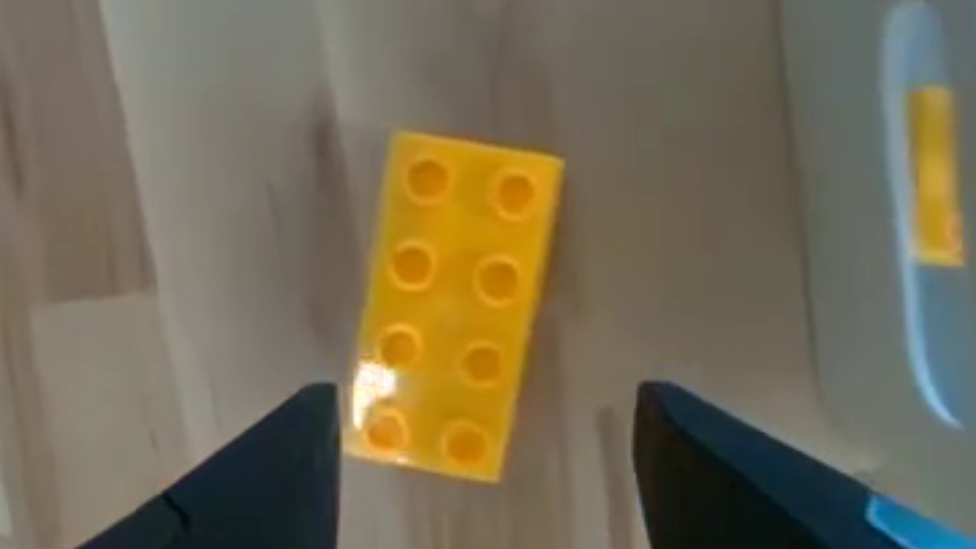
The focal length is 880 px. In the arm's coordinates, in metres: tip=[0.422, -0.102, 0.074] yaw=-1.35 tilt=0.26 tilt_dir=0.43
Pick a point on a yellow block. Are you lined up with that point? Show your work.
Yellow block: pixel (455, 308)
Going straight down, the gripper lands at: (486, 337)
Offset right in the image ~ -0.006 m
Offset up in the image ~ 0.005 m
Image right, in the arm's axes = (cos(yaw), sin(yaw)) = (cos(-1.35), sin(-1.35)) = (0.219, -0.976)
Image up, in the arm's axes = (-sin(yaw), cos(yaw)) = (0.976, 0.219)
Move = offset right * image right + offset up * image up = -0.006 * (0.219, -0.976) + 0.005 * (0.976, 0.219) = (0.004, 0.007) m
Goal = tip + move = (0.422, -0.102) + (0.004, 0.007) = (0.426, -0.095) m
Length of the move = sqrt(0.004**2 + 0.007**2) = 0.008 m
Lined up (within 0.02 m)? 0.008 < 0.02, so yes
